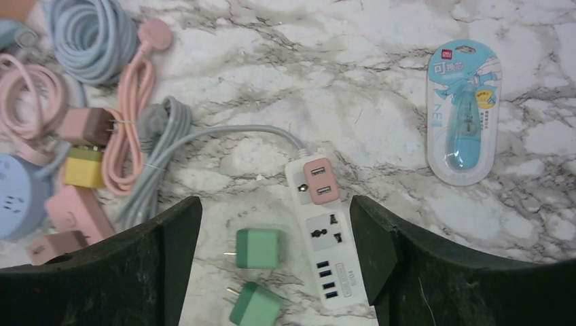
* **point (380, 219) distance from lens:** 4.3 in
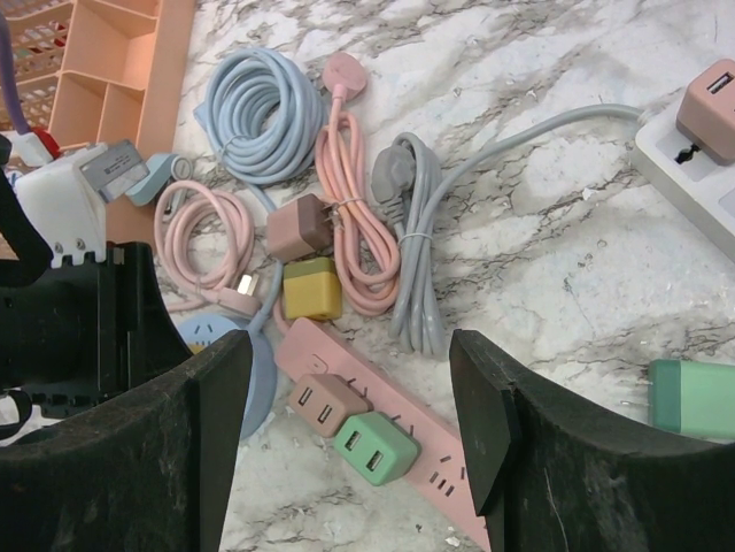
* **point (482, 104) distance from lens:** 15.2 in
